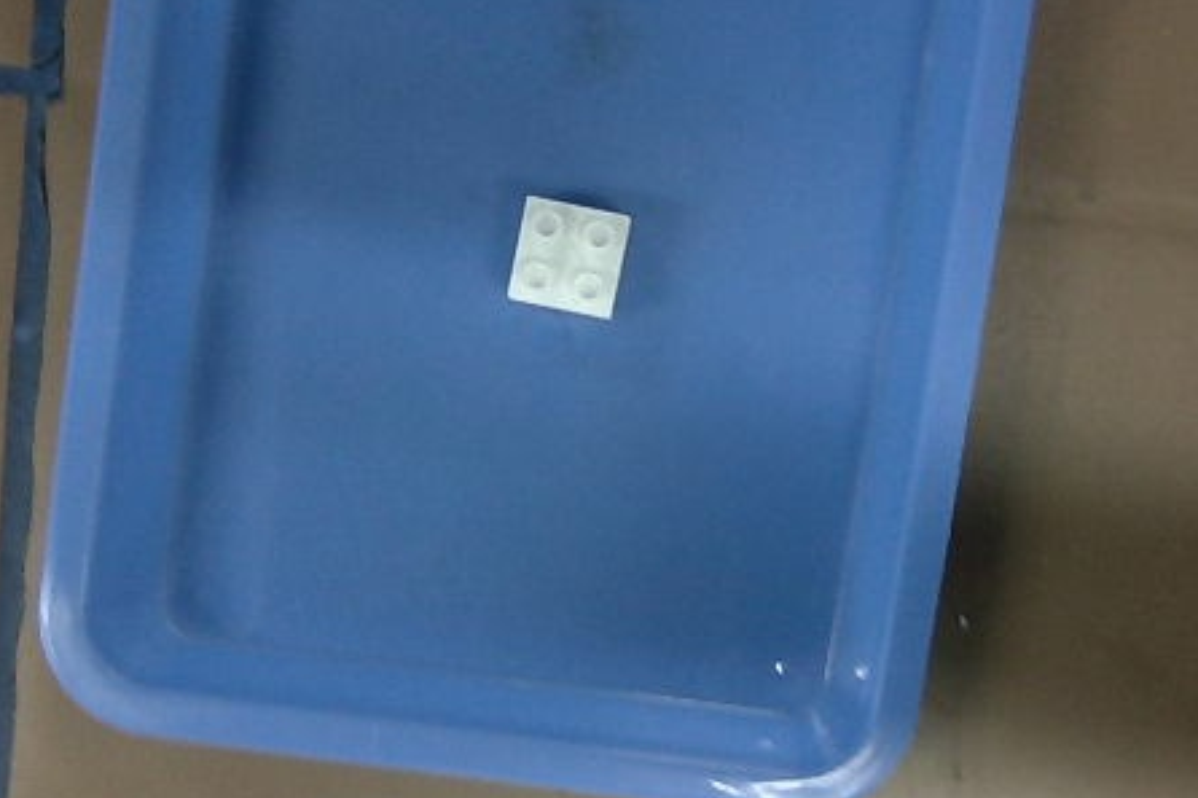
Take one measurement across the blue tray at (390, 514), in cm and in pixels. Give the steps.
Physical span ≈ 26.3 cm
Opposite edges: (92, 196), (985, 305)
Apparent span = √((985 - 92)² + (305 - 196)²) = 900 px
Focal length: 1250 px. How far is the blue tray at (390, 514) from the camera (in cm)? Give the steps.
Distance = focal length × physical span / apparent span = 1250 × 26.3 / 900 = 36.5 cm
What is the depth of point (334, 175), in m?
0.393
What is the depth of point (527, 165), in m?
0.394
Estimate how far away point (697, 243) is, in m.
0.398
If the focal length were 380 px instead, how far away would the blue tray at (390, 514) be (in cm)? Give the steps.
Distance = focal length × physical span / apparent span = 380 × 26.3 / 900 = 11.1 cm
